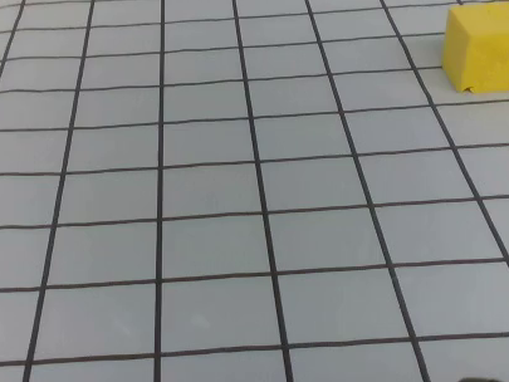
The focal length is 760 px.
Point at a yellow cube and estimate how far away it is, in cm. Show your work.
Position in the image: (490, 45)
Endpoints: (488, 3), (488, 92)
Span in pixels = 92 - 3 = 89 px
Actual span: about 5.1 cm
Depth = focal length * actual span / span in pixels = 760 * 5.1 / 89 = 43.6 cm
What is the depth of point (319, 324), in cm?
31.6
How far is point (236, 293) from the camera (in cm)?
33.2
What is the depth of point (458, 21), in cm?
43.9
